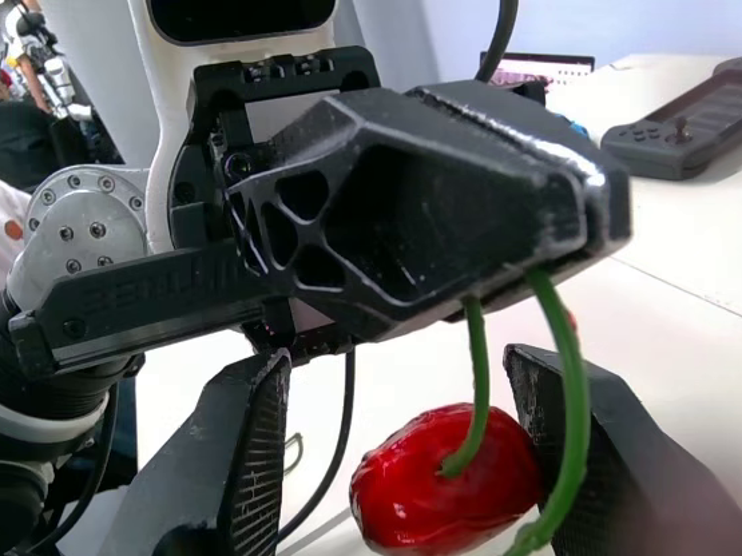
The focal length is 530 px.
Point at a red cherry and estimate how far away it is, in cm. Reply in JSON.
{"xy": [439, 483], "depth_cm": 7.6}
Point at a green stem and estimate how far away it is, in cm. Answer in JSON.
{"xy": [480, 376], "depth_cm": 7.5}
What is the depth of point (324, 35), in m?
0.127
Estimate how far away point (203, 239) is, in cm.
11.4
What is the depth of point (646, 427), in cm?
6.5
